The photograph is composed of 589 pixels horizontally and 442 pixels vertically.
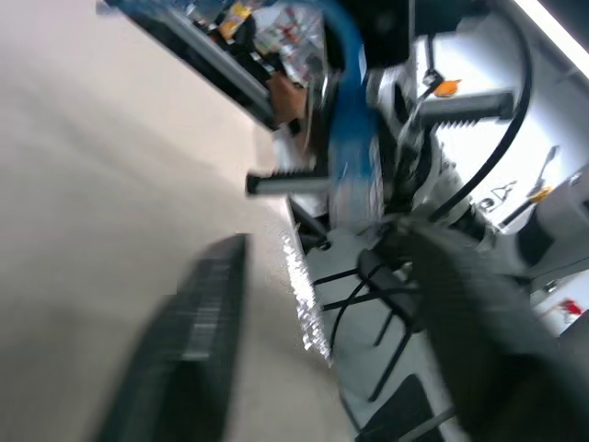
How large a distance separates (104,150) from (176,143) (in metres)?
0.080

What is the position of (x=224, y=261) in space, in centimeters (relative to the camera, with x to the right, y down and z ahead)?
(-1.6, 0.9, 8.1)

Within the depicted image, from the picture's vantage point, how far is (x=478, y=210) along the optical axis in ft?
1.078

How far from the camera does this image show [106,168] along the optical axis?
0.207m

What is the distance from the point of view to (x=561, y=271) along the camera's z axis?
0.287 metres

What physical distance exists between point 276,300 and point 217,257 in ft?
0.501

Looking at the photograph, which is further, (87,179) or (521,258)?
(521,258)

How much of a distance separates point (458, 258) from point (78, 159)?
0.197m

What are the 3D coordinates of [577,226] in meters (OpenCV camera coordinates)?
(0.207, 0.003, 0.262)

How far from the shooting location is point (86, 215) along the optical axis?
0.169 metres

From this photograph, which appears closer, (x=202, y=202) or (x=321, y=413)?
(x=321, y=413)

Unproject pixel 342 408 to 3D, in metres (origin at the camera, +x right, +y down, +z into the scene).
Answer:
(0.026, 0.101, 0.195)

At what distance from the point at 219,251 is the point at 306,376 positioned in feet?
0.447

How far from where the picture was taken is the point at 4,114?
0.585 ft

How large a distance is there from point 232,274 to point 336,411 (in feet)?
0.489

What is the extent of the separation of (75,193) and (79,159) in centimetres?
3.0

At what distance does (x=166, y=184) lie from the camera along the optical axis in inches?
9.39

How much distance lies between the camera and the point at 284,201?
1.189 ft

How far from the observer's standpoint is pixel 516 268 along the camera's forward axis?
30.5 cm

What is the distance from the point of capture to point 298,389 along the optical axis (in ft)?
0.603
